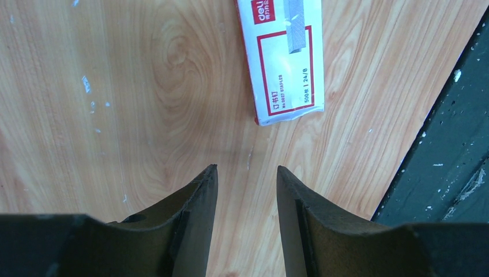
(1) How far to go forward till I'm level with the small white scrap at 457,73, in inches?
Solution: 2.0
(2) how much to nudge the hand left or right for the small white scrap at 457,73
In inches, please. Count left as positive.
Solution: -5.2
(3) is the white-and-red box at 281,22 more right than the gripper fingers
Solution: Yes
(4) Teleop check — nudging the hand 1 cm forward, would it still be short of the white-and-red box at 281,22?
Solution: Yes
